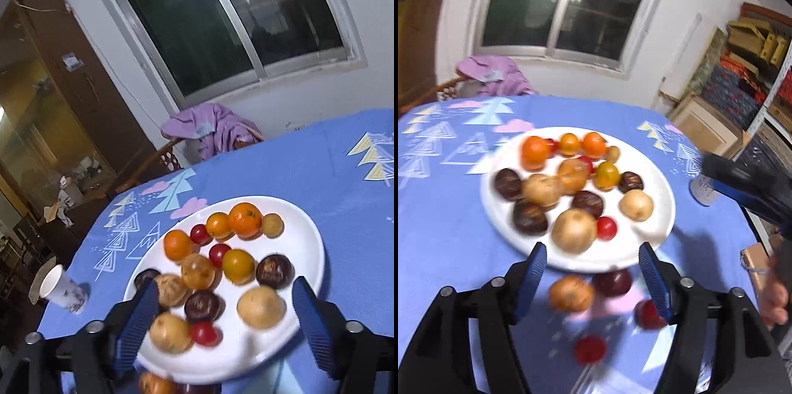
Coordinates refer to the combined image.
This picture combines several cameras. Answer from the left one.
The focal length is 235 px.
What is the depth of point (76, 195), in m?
1.200
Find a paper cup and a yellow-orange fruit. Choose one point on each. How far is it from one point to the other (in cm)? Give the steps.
Paper cup: pixel (63, 295), depth ≈ 33.0 cm
Yellow-orange fruit: pixel (238, 265), depth ≈ 24.4 cm
Difference in the image plane ≈ 31.7 cm
Depth difference = 33.0 − 24.4 = 8.6 cm
Distance = √(difference in the image plane² + depth difference²) = √(31.7² + 8.6²) = 32.8 cm
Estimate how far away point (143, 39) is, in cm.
104.5
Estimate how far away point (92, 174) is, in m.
1.416
